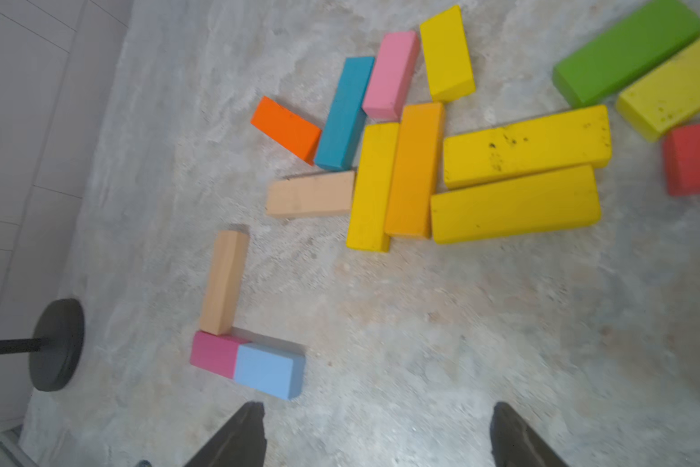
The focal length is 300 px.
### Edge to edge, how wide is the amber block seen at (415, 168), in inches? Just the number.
1.3

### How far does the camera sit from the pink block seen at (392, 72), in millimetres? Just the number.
238

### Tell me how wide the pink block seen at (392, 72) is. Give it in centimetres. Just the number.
3.3

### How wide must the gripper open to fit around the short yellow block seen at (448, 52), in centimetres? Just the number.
3.1

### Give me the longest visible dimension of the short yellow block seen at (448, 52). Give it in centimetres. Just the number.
6.4

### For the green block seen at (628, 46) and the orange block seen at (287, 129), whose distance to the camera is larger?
orange block

